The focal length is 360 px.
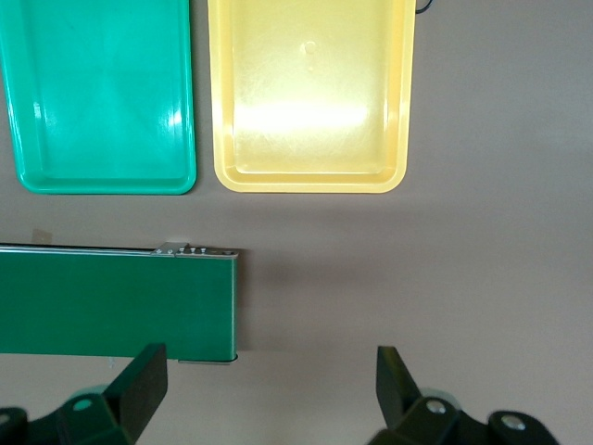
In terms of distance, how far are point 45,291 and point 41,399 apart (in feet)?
0.798

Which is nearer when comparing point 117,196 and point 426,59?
point 426,59

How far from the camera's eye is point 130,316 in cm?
48.9

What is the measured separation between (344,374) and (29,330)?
1.526ft

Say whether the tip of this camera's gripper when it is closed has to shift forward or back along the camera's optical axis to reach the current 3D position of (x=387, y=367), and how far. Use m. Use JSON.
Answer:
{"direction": "back", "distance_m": 0.036}

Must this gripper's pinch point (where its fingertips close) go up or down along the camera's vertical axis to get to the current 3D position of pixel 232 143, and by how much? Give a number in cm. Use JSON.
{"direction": "up", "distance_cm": 17.5}

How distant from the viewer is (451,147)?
51.0cm

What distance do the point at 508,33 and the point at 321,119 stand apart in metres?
0.277

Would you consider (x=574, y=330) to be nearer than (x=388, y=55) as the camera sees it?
No

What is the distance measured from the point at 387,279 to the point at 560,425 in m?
0.396

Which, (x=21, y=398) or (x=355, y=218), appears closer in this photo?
(x=355, y=218)

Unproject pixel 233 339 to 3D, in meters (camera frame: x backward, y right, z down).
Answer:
(-0.503, -0.091, 0.163)

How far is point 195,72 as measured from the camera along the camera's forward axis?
49.4cm

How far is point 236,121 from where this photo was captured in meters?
0.507

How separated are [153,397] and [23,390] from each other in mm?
639

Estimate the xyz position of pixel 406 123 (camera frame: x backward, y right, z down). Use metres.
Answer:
(-0.483, 0.145, -0.135)

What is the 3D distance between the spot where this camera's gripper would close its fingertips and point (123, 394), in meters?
0.068

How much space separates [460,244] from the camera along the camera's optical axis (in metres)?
0.537

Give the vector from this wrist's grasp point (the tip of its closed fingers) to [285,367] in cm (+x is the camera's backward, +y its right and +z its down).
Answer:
(-41.3, -1.0, 17.2)

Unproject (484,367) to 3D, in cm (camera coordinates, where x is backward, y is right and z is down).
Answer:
(-57.5, 30.0, 23.2)

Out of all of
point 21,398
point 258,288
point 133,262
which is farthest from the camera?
point 21,398

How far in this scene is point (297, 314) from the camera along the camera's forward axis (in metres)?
0.559

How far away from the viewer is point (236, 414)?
1.951 feet

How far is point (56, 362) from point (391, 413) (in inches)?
25.37

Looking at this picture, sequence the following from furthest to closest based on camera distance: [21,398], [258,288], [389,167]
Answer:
[21,398] > [258,288] > [389,167]

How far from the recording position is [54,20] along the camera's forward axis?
483 mm

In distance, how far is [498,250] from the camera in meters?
0.539
